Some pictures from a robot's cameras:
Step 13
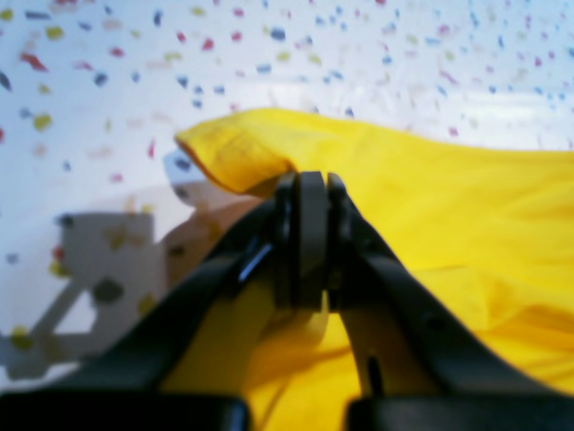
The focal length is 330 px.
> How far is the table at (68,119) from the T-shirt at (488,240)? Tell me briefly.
~27.4 centimetres
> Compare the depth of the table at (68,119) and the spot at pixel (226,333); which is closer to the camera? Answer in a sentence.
It looks like the spot at pixel (226,333) is nearer.
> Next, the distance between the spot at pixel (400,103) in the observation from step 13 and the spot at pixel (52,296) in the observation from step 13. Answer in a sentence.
I get 26.1 centimetres.
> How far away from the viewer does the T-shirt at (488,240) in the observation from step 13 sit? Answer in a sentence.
I'd estimate 20.2 centimetres.
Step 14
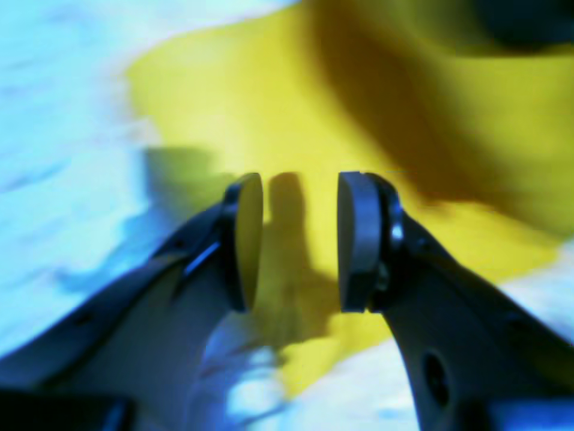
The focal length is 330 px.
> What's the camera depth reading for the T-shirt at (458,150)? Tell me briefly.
19.3 centimetres from the camera.
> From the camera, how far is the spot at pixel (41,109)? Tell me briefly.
Roughly 19.5 centimetres from the viewpoint.
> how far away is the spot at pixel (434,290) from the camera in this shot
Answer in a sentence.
I'd say 7.2 centimetres.
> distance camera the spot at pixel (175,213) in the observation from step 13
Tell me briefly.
Looks like 19.8 centimetres.
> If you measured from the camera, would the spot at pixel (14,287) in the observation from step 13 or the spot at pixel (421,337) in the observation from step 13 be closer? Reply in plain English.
Closer: the spot at pixel (421,337) in the observation from step 13
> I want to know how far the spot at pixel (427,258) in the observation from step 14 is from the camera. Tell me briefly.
Depth: 7.7 centimetres.
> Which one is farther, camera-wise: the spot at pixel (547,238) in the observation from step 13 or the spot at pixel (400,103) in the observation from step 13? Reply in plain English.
Probably the spot at pixel (400,103) in the observation from step 13.
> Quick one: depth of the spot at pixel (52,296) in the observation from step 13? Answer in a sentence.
Its depth is about 17.3 centimetres.
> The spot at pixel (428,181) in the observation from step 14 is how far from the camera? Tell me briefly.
Maybe 19.5 centimetres.
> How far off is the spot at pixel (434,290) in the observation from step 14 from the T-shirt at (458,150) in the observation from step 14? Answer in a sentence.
My estimate is 15.1 centimetres.
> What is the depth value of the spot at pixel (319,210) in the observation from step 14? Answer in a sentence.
It's roughly 19.3 centimetres from the lens.
